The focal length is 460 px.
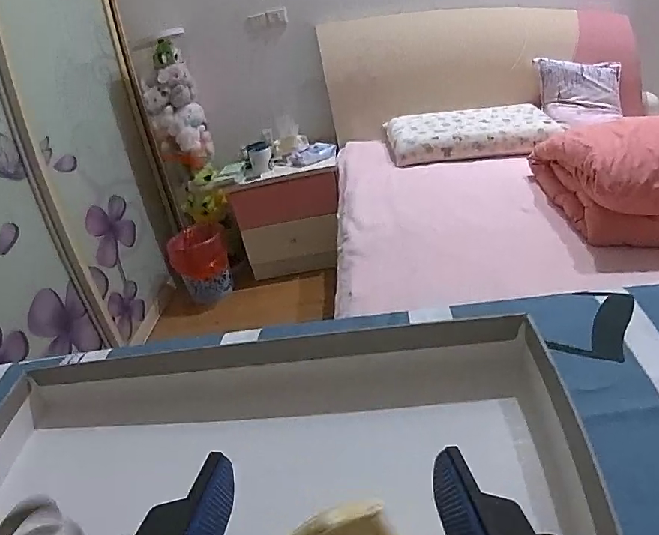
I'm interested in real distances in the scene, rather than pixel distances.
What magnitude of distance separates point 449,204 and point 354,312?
54.1 cm

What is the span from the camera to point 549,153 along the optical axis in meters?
1.171

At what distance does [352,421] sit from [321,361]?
0.037 m

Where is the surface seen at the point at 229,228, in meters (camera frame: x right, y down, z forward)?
(-0.446, -0.179, 2.038)

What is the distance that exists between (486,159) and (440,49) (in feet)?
1.996

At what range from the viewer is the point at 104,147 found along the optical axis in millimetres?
1695

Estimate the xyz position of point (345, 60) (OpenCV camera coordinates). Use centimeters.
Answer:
(6.4, -89.4, 184.4)

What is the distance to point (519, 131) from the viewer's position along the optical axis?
152.1cm

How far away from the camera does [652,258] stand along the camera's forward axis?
0.858 metres

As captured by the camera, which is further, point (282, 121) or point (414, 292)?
point (282, 121)

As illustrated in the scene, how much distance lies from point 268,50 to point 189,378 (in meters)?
1.948

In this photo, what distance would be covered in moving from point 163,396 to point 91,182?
1.602m

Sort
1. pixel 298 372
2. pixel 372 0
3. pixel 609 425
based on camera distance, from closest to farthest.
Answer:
pixel 609 425
pixel 298 372
pixel 372 0

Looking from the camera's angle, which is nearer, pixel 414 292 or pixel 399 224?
pixel 414 292

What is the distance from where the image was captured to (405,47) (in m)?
1.800

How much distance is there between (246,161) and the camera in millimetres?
2017

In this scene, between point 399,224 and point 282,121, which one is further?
point 282,121

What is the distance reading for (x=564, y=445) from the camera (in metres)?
0.163

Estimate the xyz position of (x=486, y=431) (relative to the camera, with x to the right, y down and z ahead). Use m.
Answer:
(0.074, 0.075, 0.198)

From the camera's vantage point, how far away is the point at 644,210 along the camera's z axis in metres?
0.833

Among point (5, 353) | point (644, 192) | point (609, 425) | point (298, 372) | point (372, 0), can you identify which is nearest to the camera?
point (609, 425)

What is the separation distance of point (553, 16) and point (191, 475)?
2.197 m

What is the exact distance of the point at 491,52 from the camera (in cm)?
176.2
